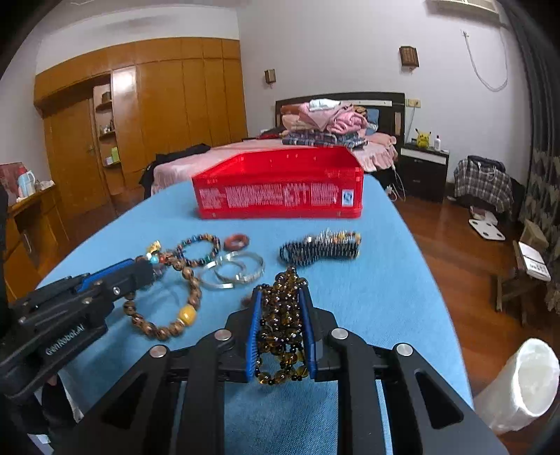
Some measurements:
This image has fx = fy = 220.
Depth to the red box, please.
26.8cm.

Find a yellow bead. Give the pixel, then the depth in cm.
(186, 314), 14.2cm

